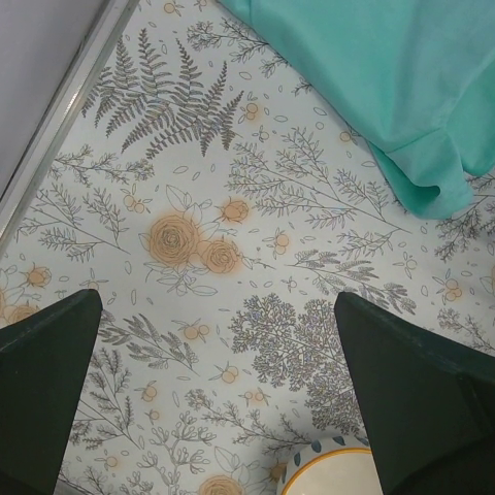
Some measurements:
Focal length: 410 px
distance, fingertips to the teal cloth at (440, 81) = 24.2 centimeters
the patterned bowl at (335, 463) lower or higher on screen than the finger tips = lower
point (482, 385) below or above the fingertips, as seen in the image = below
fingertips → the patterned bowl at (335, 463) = 20.2 centimeters
